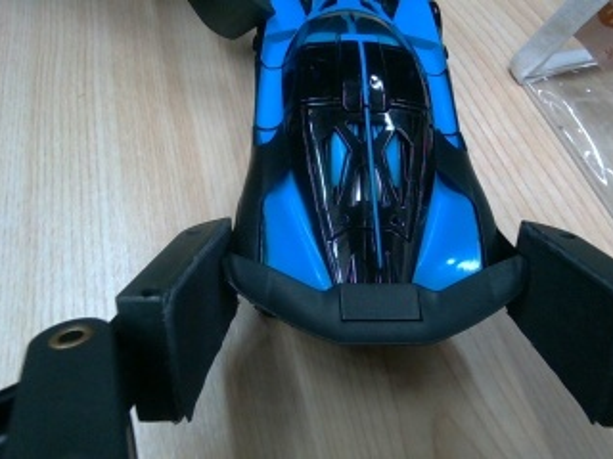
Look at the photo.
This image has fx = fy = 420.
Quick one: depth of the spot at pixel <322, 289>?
3.2 in.
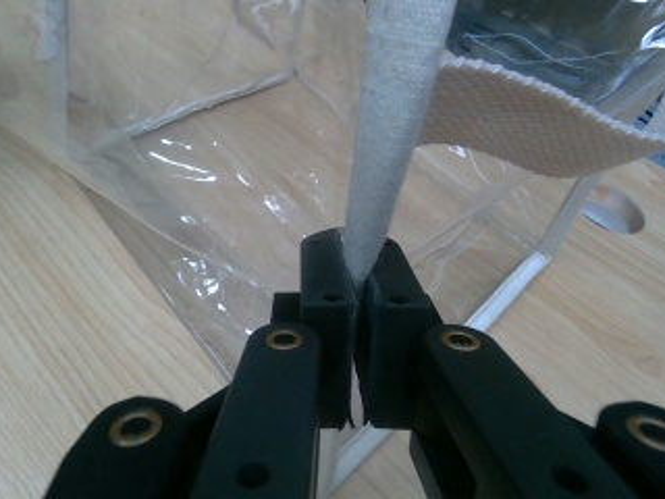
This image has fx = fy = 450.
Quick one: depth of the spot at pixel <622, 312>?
10.7 in.
